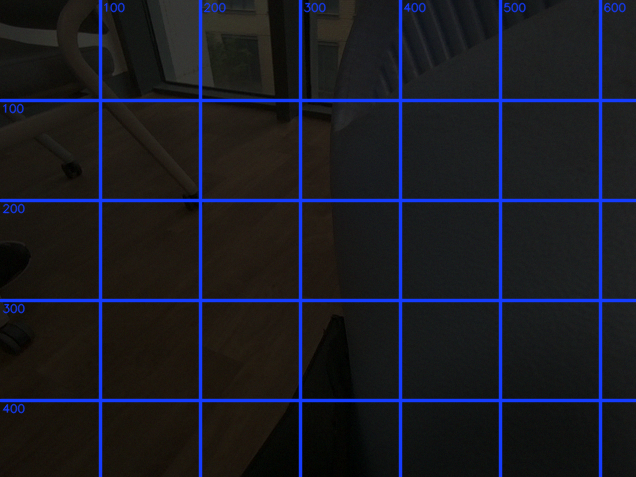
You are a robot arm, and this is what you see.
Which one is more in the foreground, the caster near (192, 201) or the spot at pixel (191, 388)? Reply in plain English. Going with the spot at pixel (191, 388).
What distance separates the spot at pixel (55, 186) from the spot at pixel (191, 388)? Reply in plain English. Around 0.904 meters.
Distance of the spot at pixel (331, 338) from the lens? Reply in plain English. About 0.076 meters.
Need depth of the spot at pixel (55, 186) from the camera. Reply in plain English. Depth: 1.189 meters.
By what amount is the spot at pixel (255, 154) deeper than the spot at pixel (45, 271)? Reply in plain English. Estimated 0.463 meters.
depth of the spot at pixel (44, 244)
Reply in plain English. Estimated at 0.962 meters.
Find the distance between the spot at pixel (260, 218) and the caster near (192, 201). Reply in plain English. About 0.199 meters.
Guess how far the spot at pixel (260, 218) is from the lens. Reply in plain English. Depth: 1.034 meters.
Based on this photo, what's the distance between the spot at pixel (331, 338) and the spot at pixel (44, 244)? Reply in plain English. Close to 1.112 meters.
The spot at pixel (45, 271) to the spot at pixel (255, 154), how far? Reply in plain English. About 0.715 meters apart.
